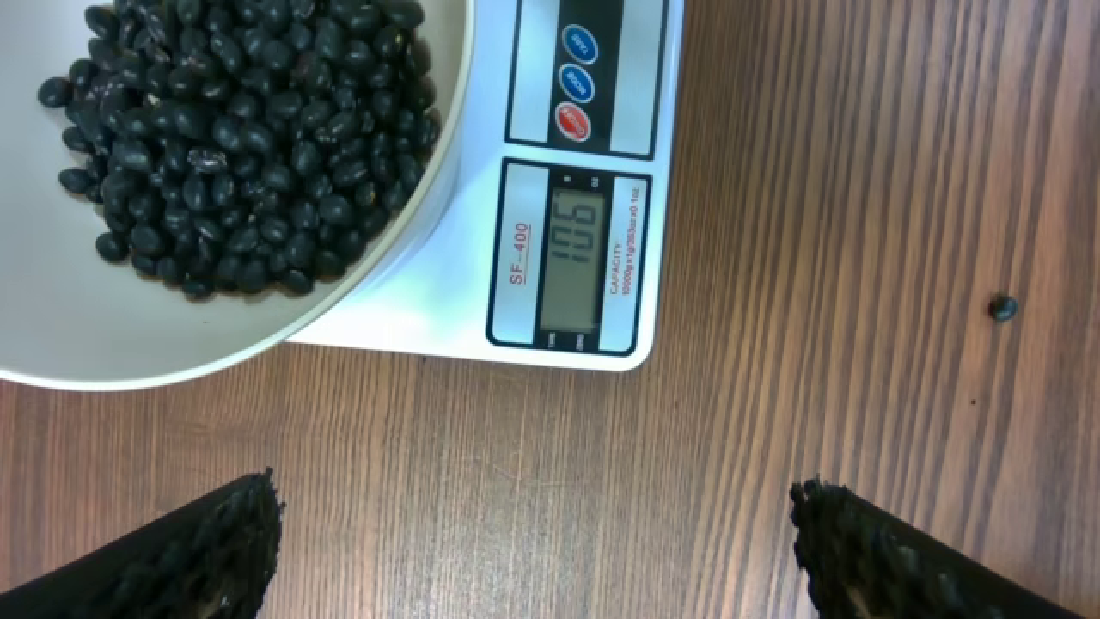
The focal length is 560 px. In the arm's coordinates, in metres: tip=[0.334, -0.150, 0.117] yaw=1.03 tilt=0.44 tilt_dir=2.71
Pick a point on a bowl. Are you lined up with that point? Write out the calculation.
Bowl: pixel (105, 332)
Spot straight below the gripper: (566, 392)
Gap right in the image ~ -0.125 m
Gap up in the image ~ 0.025 m
Image right, in the arm's axes = (cos(yaw), sin(yaw)) = (cos(1.03), sin(1.03)) = (0.515, 0.857)
Image up, in the arm's axes = (-sin(yaw), cos(yaw)) = (-0.857, 0.515)
Move = gap right * image right + gap up * image up = -0.125 * (0.515, 0.857) + 0.025 * (-0.857, 0.515) = (-0.086, -0.094) m
Goal = tip + move = (0.334, -0.150) + (-0.086, -0.094) = (0.248, -0.244) m
Length of the move = sqrt((-0.086)**2 + (-0.094)**2) = 0.127 m
Lined up (within 0.02 m)? 0.127 >= 0.02, so no
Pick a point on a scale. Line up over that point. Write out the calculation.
Scale: pixel (525, 286)
Spot straight below the gripper: (566, 392)
Gap right in the image ~ -0.015 m
Gap up in the image ~ 0.041 m
Image right, in the arm's axes = (cos(yaw), sin(yaw)) = (cos(1.03), sin(1.03)) = (0.515, 0.857)
Image up, in the arm's axes = (-sin(yaw), cos(yaw)) = (-0.857, 0.515)
Move = gap right * image right + gap up * image up = -0.015 * (0.515, 0.857) + 0.041 * (-0.857, 0.515) = (-0.043, 0.008) m
Goal = tip + move = (0.334, -0.150) + (-0.043, 0.008) = (0.291, -0.142) m
Length of the move = sqrt((-0.043)**2 + 0.008**2) = 0.044 m
Lined up before the move (within 0.02 m)? 0.044 >= 0.02, so no
